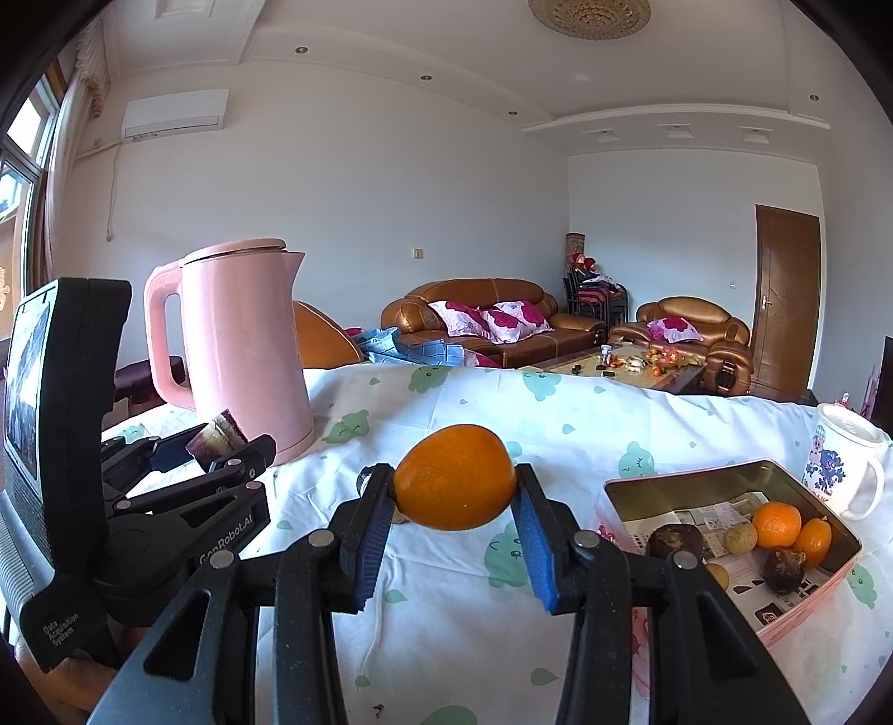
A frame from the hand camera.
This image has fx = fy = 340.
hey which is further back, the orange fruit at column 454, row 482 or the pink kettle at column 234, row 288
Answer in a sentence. The pink kettle is further.
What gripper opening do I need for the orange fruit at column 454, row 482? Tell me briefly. Maybe 3.8 cm.
